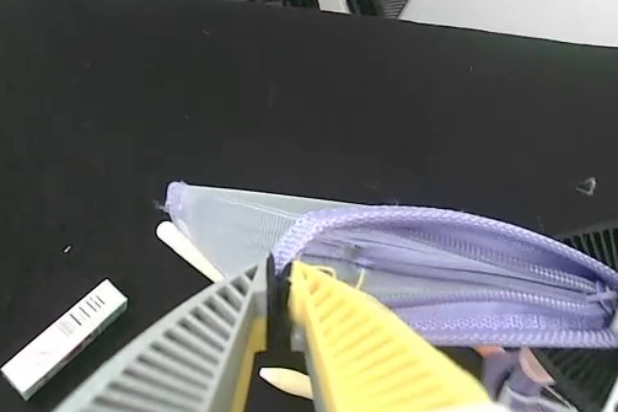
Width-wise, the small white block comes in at 19mm.
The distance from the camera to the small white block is 268mm.
